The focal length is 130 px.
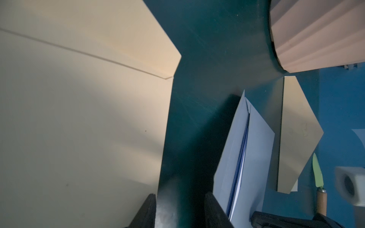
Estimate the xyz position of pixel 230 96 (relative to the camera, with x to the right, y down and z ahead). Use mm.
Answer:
(59, -27, 151)

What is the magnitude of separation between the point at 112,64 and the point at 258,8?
0.772 ft

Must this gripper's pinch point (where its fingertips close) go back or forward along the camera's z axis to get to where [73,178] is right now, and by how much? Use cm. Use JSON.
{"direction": "back", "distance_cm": 2.6}

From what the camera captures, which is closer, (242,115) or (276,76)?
(242,115)

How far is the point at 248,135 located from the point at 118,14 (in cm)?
16.8

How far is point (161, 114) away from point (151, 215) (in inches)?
2.45

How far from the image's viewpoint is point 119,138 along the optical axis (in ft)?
0.271

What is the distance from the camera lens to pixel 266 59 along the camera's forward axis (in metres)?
0.210

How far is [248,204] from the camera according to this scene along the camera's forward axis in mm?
166

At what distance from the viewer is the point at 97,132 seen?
76mm

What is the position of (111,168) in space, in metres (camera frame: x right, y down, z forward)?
(-0.043, 0.028, 0.079)

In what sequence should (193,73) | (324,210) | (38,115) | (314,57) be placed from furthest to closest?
(324,210), (314,57), (193,73), (38,115)

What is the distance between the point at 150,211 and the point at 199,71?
0.367 ft

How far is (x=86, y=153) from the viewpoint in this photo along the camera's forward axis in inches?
2.85

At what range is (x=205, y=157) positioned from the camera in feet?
0.411

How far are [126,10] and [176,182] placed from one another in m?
0.122

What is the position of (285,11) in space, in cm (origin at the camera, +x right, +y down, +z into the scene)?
(15.6, -15.3, 19.1)

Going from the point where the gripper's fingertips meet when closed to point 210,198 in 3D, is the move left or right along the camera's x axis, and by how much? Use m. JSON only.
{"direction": "right", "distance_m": 0.020}

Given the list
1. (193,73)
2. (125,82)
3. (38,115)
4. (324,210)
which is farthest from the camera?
(324,210)

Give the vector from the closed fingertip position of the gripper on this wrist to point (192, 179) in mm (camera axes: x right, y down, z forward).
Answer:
(11, -1, 21)

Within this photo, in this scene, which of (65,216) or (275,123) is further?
(275,123)

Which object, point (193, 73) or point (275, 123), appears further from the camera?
point (275, 123)

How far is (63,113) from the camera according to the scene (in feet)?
0.221

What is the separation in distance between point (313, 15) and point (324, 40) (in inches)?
1.38

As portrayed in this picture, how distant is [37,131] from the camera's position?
0.202ft

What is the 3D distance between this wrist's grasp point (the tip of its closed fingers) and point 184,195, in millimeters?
18

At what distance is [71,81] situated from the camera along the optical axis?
6.9cm
